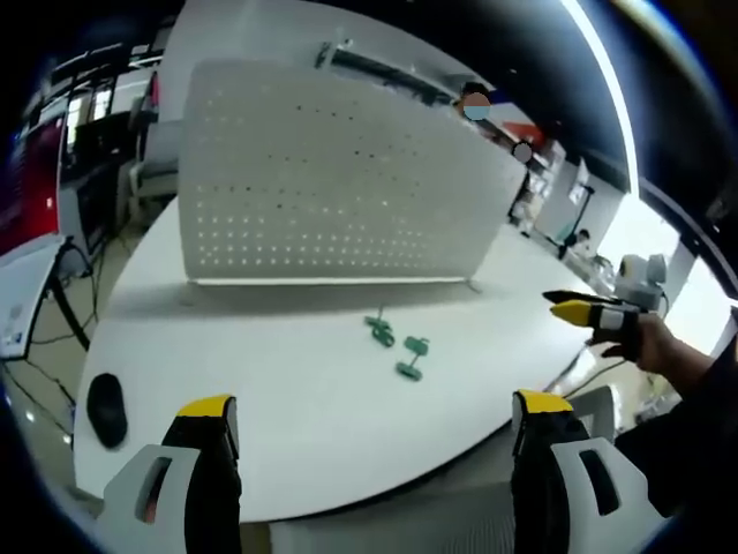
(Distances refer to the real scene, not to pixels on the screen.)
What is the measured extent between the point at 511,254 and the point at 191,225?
1.28m

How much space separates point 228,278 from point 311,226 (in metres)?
0.18

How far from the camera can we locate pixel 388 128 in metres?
0.33

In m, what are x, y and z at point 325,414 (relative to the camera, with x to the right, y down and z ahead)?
(-0.059, 0.165, 0.271)

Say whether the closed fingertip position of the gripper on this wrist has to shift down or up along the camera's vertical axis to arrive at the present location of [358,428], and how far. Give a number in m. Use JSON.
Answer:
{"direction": "down", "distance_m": 0.131}

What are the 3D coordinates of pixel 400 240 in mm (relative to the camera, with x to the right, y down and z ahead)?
(57, -85, 493)

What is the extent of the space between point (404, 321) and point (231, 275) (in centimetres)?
33.4

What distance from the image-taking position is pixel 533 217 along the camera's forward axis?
153.44 inches

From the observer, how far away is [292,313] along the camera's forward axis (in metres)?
0.40

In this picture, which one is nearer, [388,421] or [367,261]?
[388,421]

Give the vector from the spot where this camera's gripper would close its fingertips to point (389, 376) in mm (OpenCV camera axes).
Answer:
(27, 90, 224)

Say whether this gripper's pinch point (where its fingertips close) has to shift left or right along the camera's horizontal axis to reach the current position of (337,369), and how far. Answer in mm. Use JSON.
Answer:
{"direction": "left", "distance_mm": 48}

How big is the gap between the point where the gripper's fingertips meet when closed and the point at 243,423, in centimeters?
21.3

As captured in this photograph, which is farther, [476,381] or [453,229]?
[453,229]

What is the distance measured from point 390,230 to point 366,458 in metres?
0.39

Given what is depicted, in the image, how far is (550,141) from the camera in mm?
3143

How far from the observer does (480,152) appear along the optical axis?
42.2 centimetres

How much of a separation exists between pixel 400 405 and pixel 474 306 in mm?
366

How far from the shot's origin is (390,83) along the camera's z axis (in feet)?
7.18

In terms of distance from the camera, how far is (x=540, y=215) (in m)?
4.14

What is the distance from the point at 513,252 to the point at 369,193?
3.514 feet

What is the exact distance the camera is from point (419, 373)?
361 millimetres

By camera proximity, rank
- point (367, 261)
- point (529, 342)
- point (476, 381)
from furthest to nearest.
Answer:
1. point (529, 342)
2. point (367, 261)
3. point (476, 381)

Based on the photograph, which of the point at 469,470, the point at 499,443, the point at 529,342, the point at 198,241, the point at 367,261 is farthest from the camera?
the point at 529,342

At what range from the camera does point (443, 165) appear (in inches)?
16.26

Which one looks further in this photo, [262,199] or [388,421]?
[262,199]

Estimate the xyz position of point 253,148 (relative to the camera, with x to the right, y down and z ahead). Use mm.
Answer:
(-167, -187, 276)
